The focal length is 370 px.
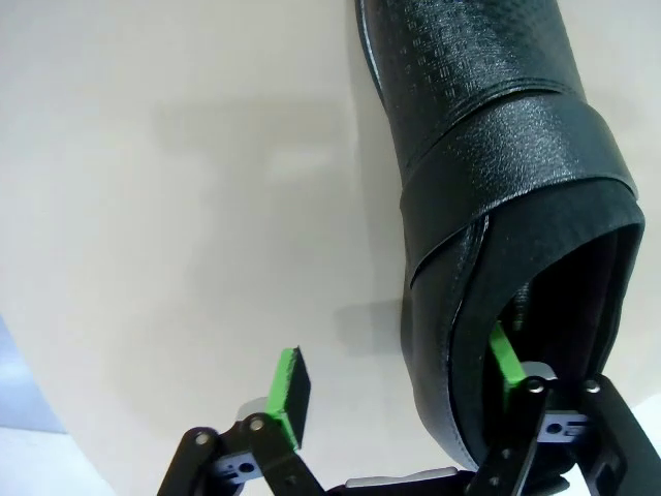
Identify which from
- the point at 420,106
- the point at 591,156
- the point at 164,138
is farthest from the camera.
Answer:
the point at 164,138

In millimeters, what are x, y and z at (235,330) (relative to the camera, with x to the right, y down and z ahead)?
(-49, 31, 173)

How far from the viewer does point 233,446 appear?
0.09 m

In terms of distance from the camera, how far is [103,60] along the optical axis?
0.385 ft

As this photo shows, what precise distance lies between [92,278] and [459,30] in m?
0.18

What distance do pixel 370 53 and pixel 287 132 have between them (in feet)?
0.15

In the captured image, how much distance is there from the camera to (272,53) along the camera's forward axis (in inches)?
5.03

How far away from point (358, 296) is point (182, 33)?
5.48 inches

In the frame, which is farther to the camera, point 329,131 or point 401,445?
point 401,445

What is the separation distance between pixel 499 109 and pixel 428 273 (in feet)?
0.16

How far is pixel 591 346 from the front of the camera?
12.0 centimetres

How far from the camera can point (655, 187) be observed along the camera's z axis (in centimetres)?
17.2

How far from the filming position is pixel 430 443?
22.5 centimetres

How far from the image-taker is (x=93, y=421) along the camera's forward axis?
0.19m

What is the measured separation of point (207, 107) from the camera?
133 mm

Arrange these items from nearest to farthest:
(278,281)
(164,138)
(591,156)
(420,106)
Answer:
1. (591,156)
2. (420,106)
3. (164,138)
4. (278,281)

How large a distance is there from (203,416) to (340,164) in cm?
15.7

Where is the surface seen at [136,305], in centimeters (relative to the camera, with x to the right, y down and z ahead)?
(-9.7, 1.9, 16.2)

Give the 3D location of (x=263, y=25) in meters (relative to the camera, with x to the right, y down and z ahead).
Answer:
(-0.029, -0.094, 0.123)

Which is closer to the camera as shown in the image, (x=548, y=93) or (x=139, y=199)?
(x=548, y=93)

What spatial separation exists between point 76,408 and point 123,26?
216 mm

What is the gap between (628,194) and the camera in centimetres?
8.2

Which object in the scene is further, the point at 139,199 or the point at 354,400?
the point at 354,400
